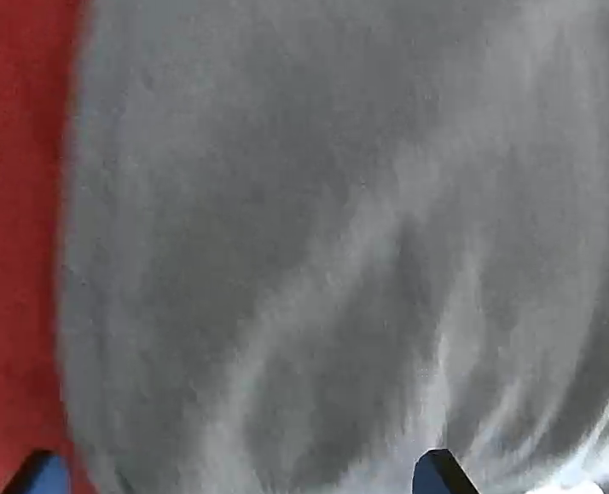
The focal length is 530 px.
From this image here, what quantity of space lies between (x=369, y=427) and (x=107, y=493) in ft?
0.251

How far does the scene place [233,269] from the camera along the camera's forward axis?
12.1cm

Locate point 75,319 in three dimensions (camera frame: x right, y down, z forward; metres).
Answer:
(-0.055, 0.017, 0.117)

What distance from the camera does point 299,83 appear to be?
0.120 meters

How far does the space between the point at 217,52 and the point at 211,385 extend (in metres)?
0.079

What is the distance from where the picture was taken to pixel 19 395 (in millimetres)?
115

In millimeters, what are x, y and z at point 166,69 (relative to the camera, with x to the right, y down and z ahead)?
(-29, -40, 108)

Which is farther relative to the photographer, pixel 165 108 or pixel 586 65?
pixel 586 65

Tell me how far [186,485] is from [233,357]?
38 millimetres

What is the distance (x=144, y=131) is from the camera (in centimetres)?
11.0

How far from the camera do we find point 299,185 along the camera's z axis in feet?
0.405

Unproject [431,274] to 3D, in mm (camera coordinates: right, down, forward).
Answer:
(36, 7, 145)

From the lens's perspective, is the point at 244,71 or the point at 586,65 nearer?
the point at 244,71

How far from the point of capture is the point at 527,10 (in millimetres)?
140

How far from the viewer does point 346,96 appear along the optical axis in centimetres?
12.4

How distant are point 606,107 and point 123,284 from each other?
17.5 centimetres

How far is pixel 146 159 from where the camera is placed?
0.112 meters

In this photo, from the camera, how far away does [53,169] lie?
113 millimetres

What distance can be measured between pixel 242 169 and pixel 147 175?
0.022 meters

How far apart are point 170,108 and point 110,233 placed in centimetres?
3.2
